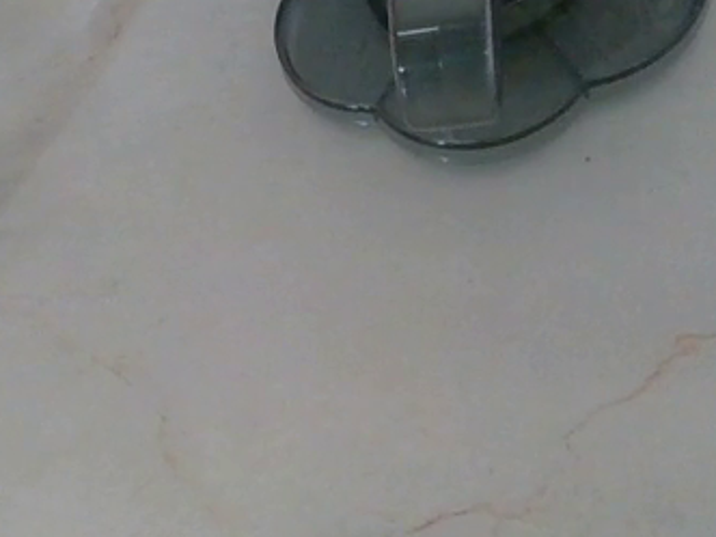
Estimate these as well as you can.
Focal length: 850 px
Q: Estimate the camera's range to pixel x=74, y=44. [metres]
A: It's 0.234 m away.
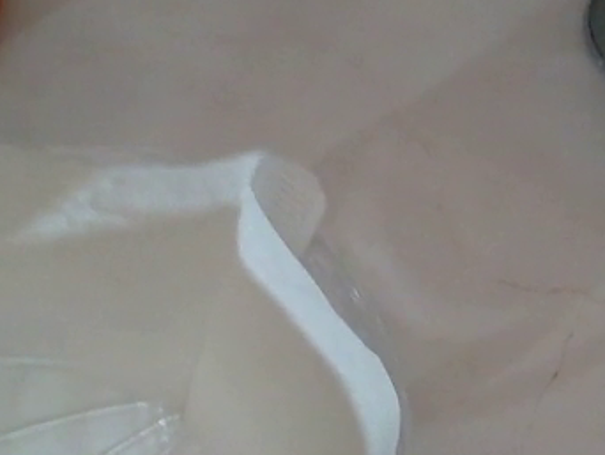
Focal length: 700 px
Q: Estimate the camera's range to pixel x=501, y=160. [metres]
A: It's 0.286 m away.
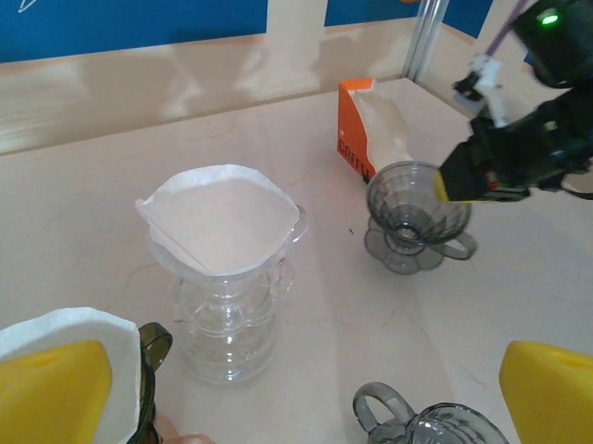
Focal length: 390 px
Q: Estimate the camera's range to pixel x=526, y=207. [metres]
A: It's 0.611 m away.
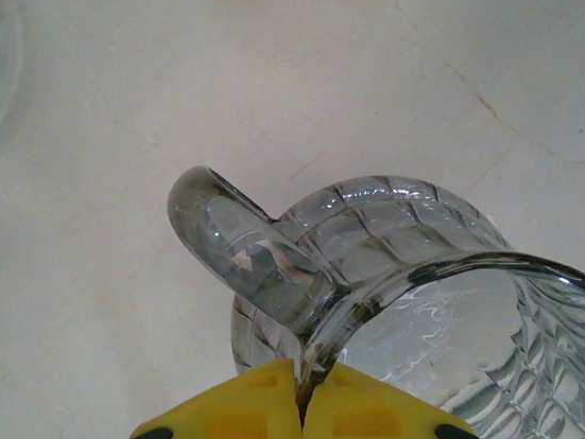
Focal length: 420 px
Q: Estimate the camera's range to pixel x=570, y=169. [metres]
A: It's 0.217 m away.
